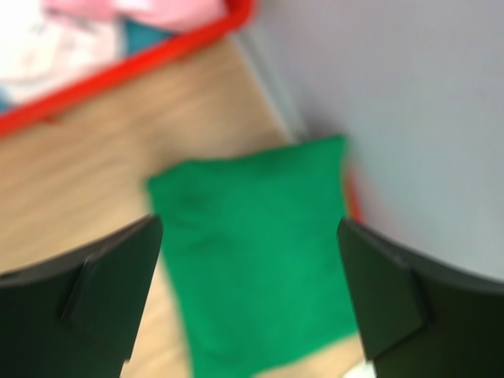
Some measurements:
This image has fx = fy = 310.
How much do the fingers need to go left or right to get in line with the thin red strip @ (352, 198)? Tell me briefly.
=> Around 12.1 centimetres right.
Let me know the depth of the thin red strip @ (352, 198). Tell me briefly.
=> 37.0 centimetres, roughly.
